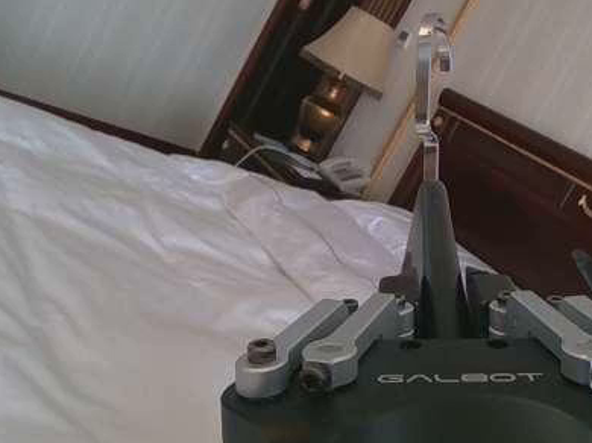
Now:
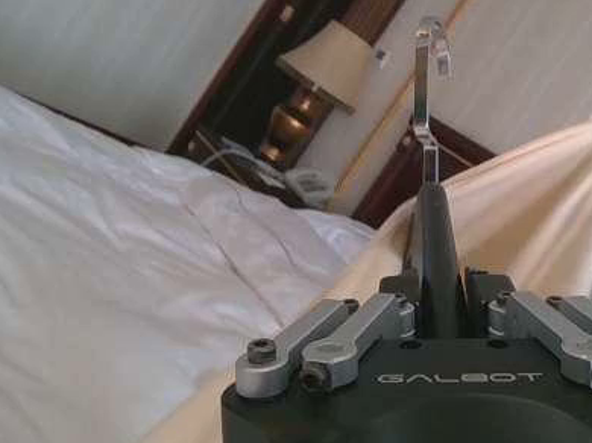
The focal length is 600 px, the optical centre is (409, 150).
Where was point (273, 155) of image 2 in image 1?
[306, 146]
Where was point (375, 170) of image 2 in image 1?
[409, 153]
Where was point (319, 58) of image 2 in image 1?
[342, 45]
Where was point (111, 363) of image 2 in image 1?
[176, 383]
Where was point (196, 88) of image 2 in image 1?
[223, 85]
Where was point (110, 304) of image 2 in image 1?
[167, 322]
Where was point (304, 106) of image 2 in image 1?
[332, 95]
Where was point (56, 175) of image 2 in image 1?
[101, 195]
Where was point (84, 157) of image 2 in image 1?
[125, 172]
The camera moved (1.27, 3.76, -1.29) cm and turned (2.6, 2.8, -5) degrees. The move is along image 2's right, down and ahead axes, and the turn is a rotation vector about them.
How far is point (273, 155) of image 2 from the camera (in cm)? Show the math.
In image 1: (306, 146)
Lens distortion: small
Corrected for the turn = (306, 146) rotated by (-2.6, -2.8, 5) degrees = (275, 163)
Disparity in y = 163 - 155 = 8 px, too small to triangulate
Depth ≈ 281.2 cm
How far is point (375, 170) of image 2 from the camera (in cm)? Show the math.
In image 1: (409, 153)
Lens distortion: small
Corrected for the turn = (409, 153) rotated by (-2.6, -2.8, 5) degrees = (378, 179)
Disparity in y = 179 - 170 = 9 px, too small to triangulate
Depth ≈ 273.4 cm
